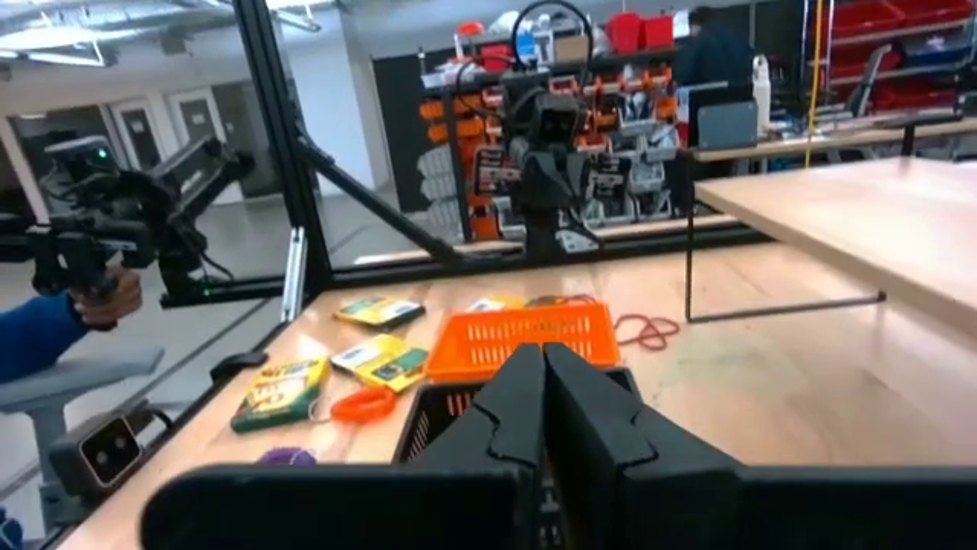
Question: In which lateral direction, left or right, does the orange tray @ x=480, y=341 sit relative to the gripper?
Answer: left

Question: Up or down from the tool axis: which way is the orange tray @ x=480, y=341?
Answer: down

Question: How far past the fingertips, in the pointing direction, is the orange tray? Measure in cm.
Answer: 33.2 cm

